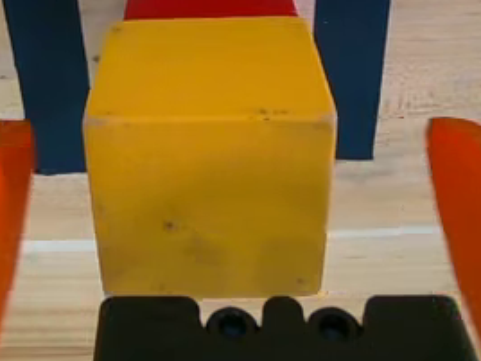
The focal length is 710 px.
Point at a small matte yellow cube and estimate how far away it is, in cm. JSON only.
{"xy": [209, 124], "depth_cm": 10.9}
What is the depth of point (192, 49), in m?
0.128
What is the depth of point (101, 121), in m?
0.110
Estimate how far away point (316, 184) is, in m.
0.115
